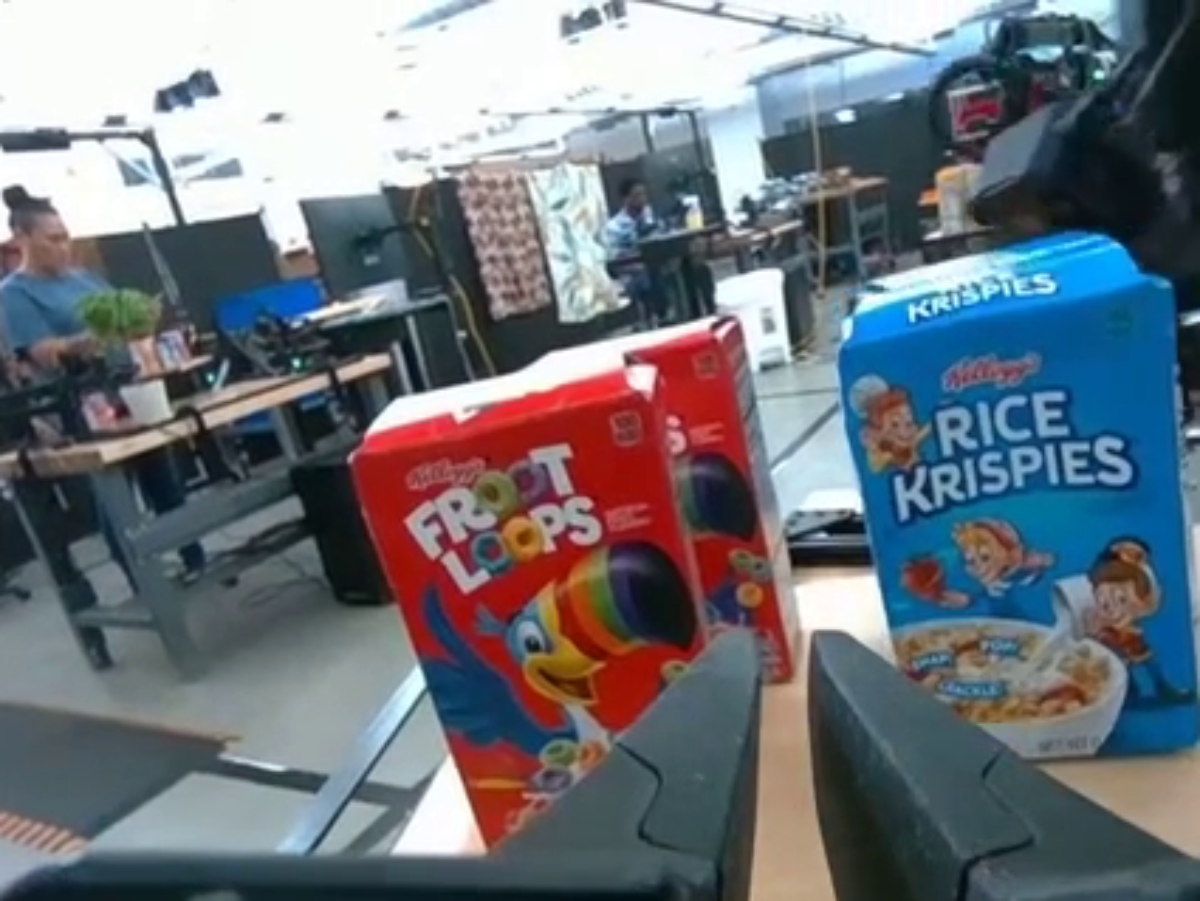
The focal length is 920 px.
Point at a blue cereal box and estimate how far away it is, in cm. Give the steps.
Pixel: (1006, 351)
Endpoints: (866, 510), (1181, 488)
Apparent size = sqrt((1181 - 866)**2 + (510 - 488)**2) = 316 px
True size ~ 7.3 cm
Distance = focal length * true size / apparent size = 920 * 7.3 / 316 = 21.3 cm
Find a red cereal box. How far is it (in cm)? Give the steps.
Pixel: (512, 467)
Endpoints: (409, 628), (694, 571)
Apparent size = sqrt((694 - 409)**2 + (628 - 571)**2) = 291 px
True size ~ 7.2 cm
Distance = focal length * true size / apparent size = 920 * 7.2 / 291 = 22.8 cm
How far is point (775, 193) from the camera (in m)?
4.755
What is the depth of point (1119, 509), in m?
0.215
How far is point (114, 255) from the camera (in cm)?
367.1
